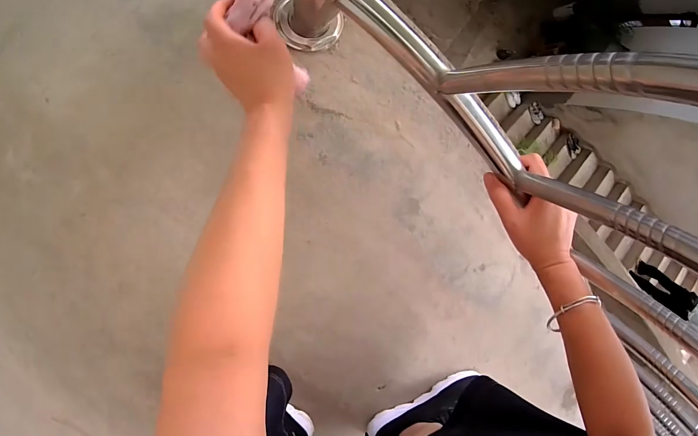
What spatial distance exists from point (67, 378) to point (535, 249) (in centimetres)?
71.7

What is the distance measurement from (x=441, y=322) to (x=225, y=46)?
0.52m

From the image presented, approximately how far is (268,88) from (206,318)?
19.4 cm

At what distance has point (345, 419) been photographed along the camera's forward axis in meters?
0.60

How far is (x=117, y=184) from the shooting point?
40.3 cm

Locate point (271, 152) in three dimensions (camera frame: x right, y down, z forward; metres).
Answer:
(-0.061, -0.053, 0.283)

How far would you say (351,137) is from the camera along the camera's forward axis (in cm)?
46.1

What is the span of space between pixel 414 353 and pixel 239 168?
0.46 metres

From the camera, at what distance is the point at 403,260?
1.733 ft

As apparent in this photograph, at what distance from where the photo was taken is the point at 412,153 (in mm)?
489

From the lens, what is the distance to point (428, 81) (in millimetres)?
301

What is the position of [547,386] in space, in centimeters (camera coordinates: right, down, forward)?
(47.9, 37.0, 69.0)

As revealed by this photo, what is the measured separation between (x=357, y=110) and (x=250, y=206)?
0.813ft

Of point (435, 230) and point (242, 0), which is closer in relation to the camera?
point (242, 0)

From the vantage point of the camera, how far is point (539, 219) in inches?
12.95

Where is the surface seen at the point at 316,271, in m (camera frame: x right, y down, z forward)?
(-0.045, 0.075, 0.507)

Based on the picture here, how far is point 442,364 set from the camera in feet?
1.99

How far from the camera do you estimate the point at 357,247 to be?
509 millimetres

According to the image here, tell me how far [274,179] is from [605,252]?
141.80 inches
